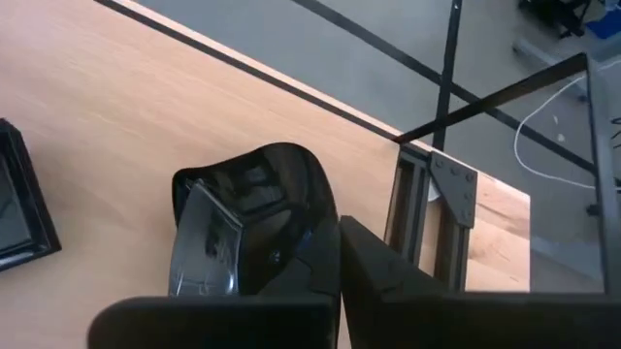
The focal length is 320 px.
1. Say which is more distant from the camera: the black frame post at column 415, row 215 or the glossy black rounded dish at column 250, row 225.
The black frame post.
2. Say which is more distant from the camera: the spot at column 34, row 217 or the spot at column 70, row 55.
The spot at column 70, row 55.
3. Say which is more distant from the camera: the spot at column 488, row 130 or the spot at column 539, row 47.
The spot at column 539, row 47.
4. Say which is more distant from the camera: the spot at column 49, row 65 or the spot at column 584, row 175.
The spot at column 584, row 175.
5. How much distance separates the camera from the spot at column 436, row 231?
11.8 inches.
